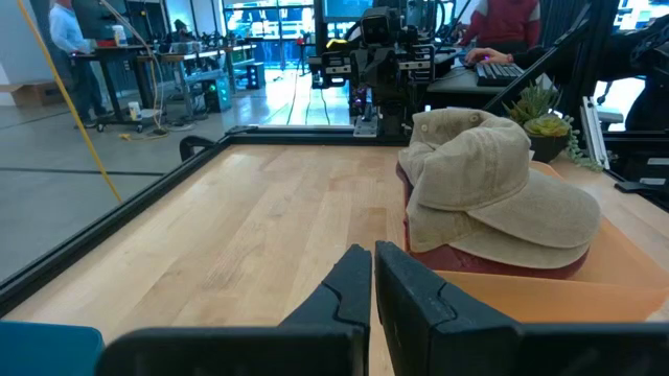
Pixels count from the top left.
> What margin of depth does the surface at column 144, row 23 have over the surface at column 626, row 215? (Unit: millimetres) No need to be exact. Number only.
3560
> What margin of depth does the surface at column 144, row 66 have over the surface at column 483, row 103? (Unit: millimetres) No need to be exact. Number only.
3185
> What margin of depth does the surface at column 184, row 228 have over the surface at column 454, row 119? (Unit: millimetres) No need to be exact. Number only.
83
